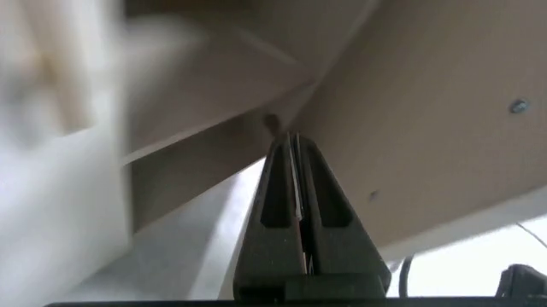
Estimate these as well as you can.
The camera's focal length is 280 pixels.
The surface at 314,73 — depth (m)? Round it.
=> approx. 0.53m
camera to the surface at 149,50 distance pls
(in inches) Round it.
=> approx. 16in
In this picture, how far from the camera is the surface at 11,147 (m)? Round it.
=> approx. 0.18m
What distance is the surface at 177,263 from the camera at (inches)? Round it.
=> approx. 25in
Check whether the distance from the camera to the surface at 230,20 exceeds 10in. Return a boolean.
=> true
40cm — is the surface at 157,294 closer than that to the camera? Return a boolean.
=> false
